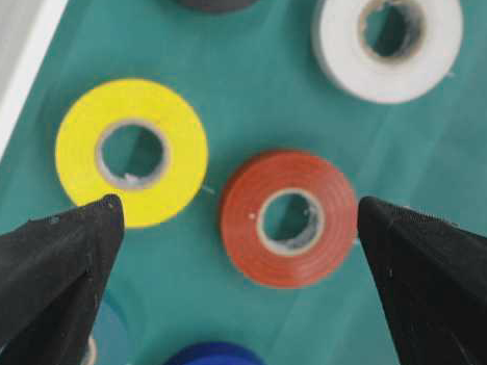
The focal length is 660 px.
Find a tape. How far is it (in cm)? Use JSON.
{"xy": [154, 199], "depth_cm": 34.1}
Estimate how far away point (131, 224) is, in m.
0.34
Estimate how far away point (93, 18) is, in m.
0.34
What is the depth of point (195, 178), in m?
0.34
